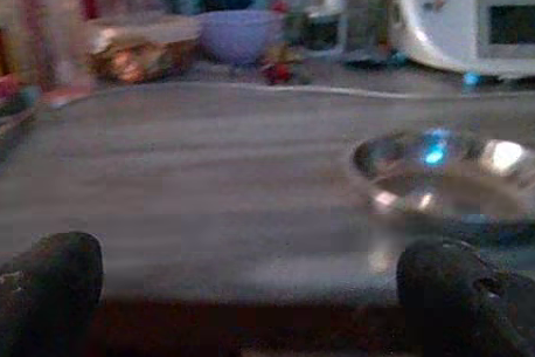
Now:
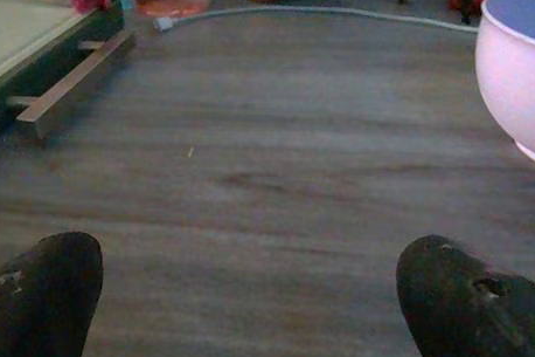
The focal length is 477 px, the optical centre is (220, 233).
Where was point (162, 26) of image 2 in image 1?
[58, 103]
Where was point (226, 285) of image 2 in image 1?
[82, 225]
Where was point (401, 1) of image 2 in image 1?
[233, 75]
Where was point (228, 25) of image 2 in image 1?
[105, 100]
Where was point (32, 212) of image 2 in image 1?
out of view
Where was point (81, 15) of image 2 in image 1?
out of view
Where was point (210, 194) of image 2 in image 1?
[79, 189]
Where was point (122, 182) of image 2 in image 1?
[24, 189]
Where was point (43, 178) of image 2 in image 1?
out of view
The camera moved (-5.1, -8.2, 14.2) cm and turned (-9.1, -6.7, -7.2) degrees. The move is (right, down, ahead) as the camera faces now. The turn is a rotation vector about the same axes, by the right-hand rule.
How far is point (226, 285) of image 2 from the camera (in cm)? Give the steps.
Same point in image 1: (82, 225)
Lens distortion: small
Corrected for the turn = (82, 225) rotated by (9.1, 6.7, 7.2) degrees = (146, 136)
Parallax in y = 136 − 285 = -149 px
Pixels from centre = 136 − 233 = -97 px
Depth = (focal length × move down − pixels from centre × move ahead) ÷ parallax = (477 × (-8.2) − (-97) × 14.2) ÷ (-149) = (-3911.4 − (-1377.4)) ÷ (-149) = -2534 ÷ (-149) = 17.0 cm
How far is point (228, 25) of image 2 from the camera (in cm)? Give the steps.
Same point in image 1: (105, 100)
Lens distortion: small
Corrected for the turn = (105, 100) rotated by (9.1, 6.7, 7.2) degrees = (180, 7)
Parallax in x = 180 − 228 = -48 px
Pixels from centre = 180 − 220 = -40 px
Depth = (focal length × move right − pixels from centre × move ahead) ÷ parallax = (477 × (-5.1) − (-40) × 14.2) ÷ (-48) = (-2432.7 − (-568)) ÷ (-48) = -1864.7 ÷ (-48) = 38.8 cm
